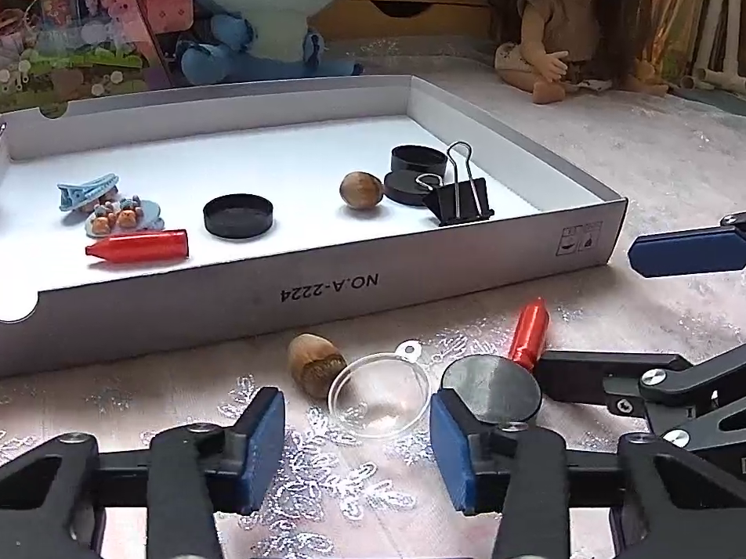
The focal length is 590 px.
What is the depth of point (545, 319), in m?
0.214
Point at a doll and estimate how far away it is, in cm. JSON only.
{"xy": [577, 2], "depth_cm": 56.3}
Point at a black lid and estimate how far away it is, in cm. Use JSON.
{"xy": [238, 215], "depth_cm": 27.0}
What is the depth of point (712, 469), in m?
0.080
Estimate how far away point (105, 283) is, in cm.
17.1
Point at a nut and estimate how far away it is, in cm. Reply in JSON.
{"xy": [362, 192], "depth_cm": 28.9}
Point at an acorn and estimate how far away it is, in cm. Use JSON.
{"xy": [315, 366], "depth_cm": 18.1}
